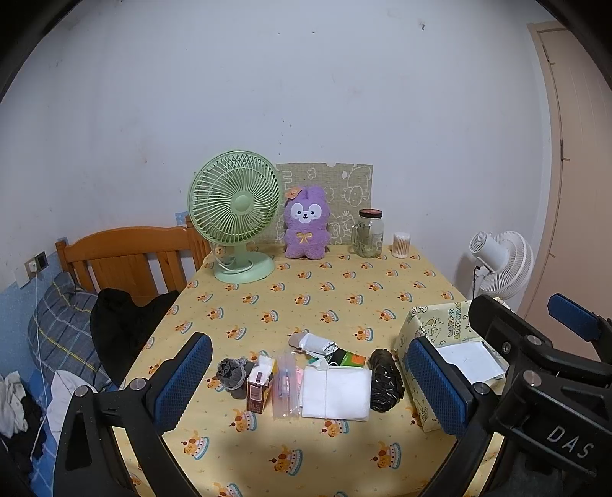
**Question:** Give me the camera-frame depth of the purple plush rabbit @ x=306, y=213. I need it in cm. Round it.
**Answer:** Close to 68 cm.

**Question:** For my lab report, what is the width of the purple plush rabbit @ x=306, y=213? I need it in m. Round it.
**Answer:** Somewhere near 0.12 m.

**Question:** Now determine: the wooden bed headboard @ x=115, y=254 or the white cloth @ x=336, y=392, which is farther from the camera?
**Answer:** The wooden bed headboard lies farther out.

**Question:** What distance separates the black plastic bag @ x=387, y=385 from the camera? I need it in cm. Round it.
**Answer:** I'd estimate 27 cm.

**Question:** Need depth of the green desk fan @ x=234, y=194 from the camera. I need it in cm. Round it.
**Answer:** It's about 45 cm away.

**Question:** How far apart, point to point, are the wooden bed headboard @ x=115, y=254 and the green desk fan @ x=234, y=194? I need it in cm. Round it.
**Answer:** About 72 cm.

